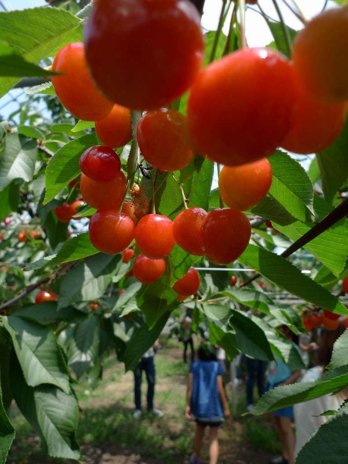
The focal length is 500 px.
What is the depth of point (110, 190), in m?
0.189
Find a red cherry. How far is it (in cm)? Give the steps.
Location: (165, 139)
Opposite edges: (152, 111), (179, 169)
Size in the image = sqrt((179 - 152)^2 + (169 - 111)^2) = 64 px
Physical size ≈ 2.2 cm
Depth = focal length * physical size / size in the image = 500 * 2.2 / 64 = 17.2 cm
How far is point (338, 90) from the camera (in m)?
0.154
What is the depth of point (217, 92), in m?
0.156
